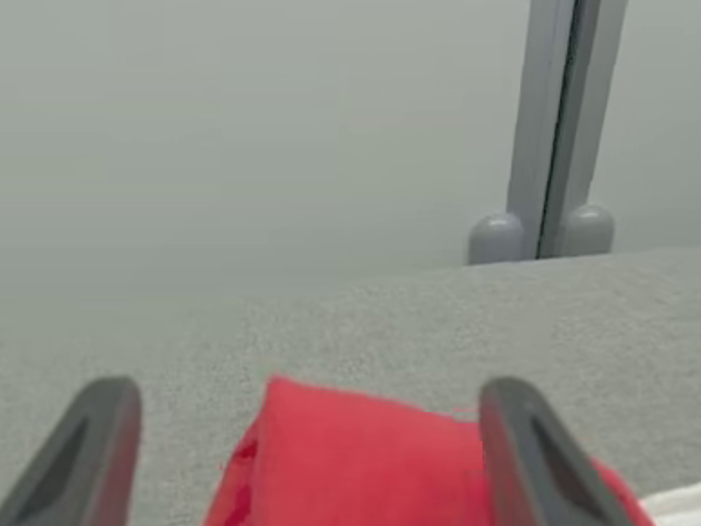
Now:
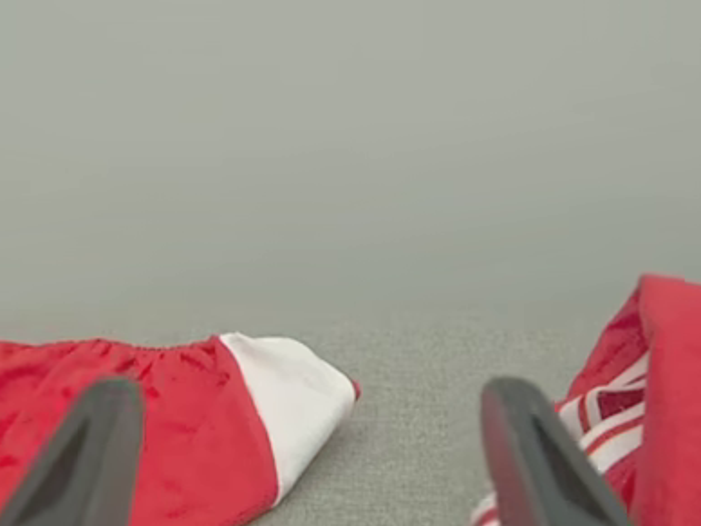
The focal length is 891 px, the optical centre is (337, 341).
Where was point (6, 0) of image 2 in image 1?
out of view
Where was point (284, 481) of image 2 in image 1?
out of view
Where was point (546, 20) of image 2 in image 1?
out of view
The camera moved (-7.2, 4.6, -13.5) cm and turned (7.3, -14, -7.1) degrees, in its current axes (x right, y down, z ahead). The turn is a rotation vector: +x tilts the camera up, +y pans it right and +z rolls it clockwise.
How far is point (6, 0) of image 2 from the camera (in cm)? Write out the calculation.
Match in image 1: out of view, so can't triangulate
Estimated depth ~ 69.8 cm
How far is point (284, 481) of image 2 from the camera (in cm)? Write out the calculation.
Match in image 1: out of view, so can't triangulate
Estimated depth ~ 30.6 cm
